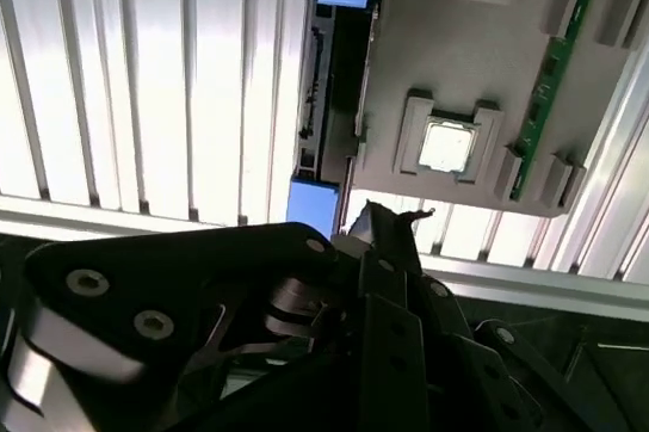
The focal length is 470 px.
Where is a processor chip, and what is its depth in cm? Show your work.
Pixel: (447, 146)
Endpoints: (440, 171), (453, 123)
Size in pixels = √((453 − 440)² + (171 − 123)²) = 50 px
Real size ≈ 3.4 cm
Distance = focal length × real size ÷ size in pixels = 470 × 3.4 ÷ 50 = 32.0 cm
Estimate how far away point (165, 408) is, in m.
0.075
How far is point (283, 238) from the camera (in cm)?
11.1
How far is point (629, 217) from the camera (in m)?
0.368
